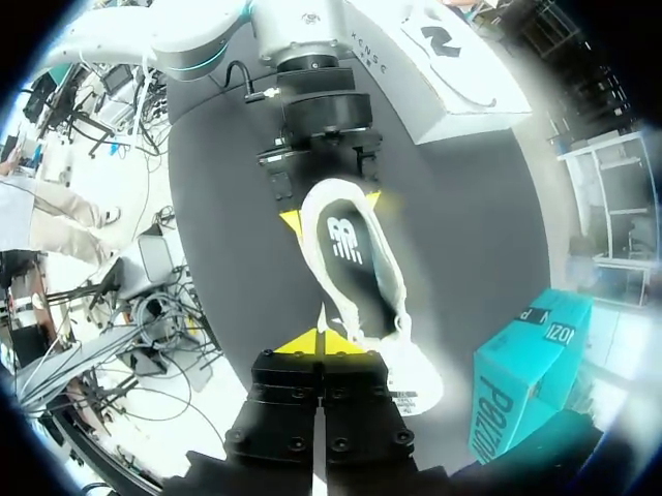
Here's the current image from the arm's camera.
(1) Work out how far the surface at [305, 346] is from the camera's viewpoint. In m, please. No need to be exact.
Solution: Maybe 0.10 m.
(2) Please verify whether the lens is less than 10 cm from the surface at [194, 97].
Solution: No
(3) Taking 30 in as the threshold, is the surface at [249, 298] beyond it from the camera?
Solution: No
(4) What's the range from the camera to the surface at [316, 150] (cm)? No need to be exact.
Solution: It's roughly 22 cm from the lens.
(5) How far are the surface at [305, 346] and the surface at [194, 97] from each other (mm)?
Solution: 440 mm
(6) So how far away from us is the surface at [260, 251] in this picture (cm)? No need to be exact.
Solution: It's roughly 29 cm from the lens.
